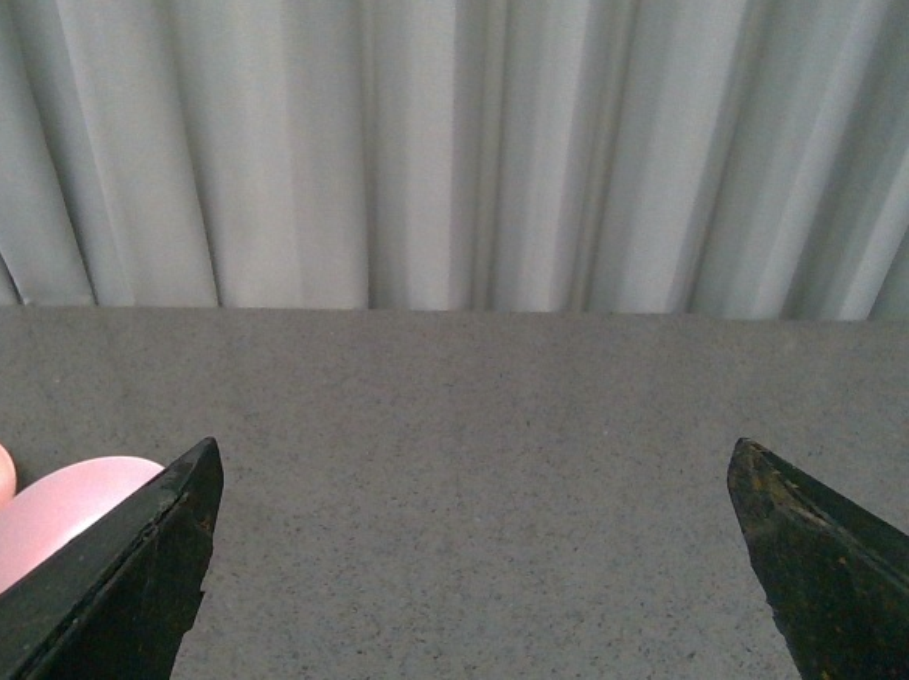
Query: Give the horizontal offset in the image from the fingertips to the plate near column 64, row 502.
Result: 25.3 centimetres left.
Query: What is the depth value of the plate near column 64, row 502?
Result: 43.1 centimetres.
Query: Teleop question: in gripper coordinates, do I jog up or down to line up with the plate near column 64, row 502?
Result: Down.
